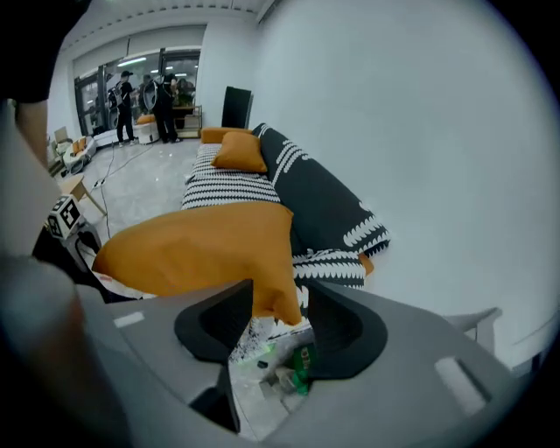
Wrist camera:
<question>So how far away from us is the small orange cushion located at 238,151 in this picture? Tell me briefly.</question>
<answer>Its depth is about 33.9 in.</answer>
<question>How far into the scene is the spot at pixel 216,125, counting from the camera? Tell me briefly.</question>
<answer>Roughly 102.2 in.</answer>
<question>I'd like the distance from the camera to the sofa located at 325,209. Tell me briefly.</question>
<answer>20.6 in, roughly.</answer>
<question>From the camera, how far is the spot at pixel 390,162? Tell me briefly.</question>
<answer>The depth is 13.3 in.</answer>
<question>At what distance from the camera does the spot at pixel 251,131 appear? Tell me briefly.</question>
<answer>Maybe 54.9 in.</answer>
